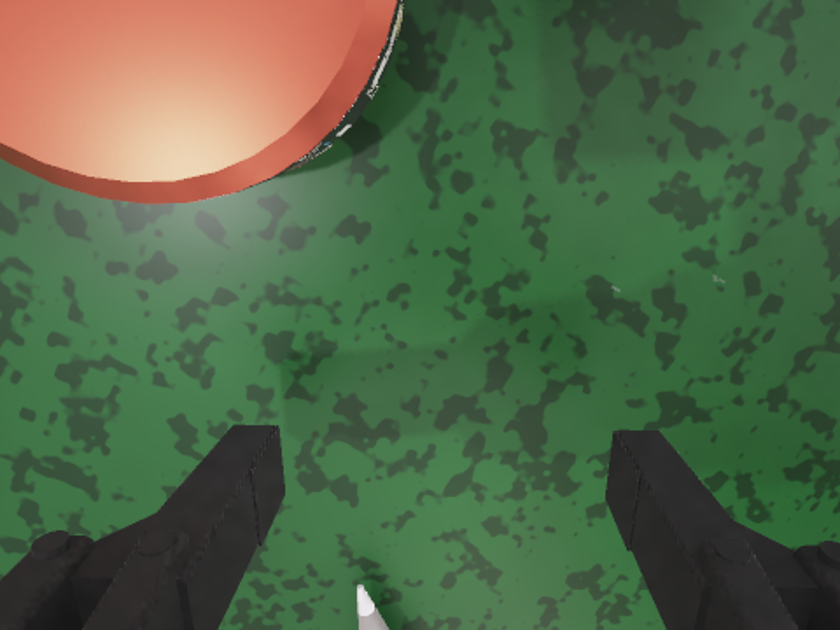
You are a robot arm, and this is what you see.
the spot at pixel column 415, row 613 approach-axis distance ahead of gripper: 27 mm
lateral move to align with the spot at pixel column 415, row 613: left 9 mm
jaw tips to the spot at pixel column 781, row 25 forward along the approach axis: 32 mm
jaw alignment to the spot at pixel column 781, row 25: right 73 mm; up 90 mm
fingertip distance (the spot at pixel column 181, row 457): 74 mm
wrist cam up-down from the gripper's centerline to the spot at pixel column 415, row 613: down 71 mm
